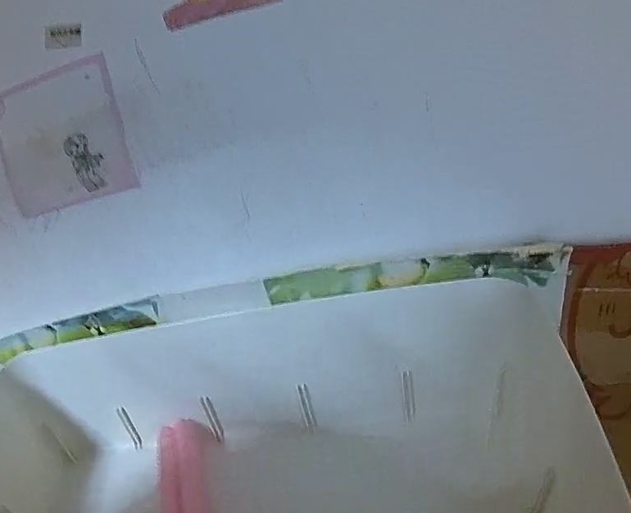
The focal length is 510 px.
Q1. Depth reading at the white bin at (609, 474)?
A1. 13.5 cm

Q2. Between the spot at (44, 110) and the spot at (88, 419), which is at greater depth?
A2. the spot at (88, 419)

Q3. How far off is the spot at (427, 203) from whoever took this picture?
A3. 23.6 cm

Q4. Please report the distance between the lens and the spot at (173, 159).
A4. 22.9 cm

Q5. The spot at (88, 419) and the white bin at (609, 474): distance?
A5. 29.8 cm

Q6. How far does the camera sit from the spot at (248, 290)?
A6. 25.8 cm

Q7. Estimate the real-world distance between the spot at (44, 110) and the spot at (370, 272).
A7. 18.0 cm

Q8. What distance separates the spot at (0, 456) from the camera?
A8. 24.1 cm

